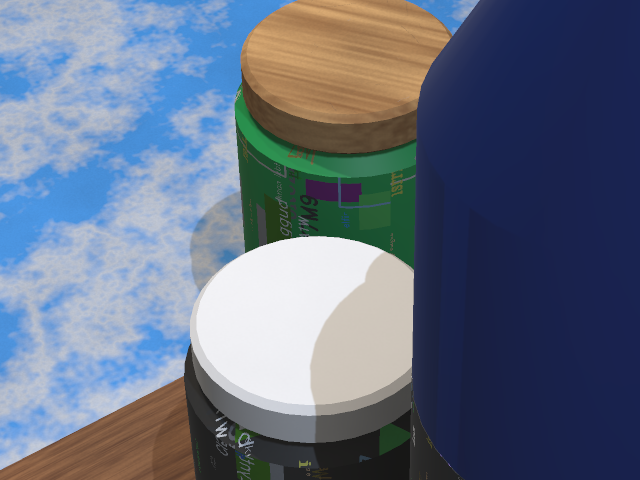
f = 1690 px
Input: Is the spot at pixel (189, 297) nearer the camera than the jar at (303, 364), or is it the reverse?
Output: jar at (303, 364)
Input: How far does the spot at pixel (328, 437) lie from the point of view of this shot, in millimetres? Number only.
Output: 451
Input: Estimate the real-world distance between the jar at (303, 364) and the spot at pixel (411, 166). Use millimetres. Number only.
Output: 78
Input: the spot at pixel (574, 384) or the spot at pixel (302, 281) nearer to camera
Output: spot at pixel (574, 384)
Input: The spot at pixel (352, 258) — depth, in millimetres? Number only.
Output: 486
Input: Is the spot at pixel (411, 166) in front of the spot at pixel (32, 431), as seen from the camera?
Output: Yes
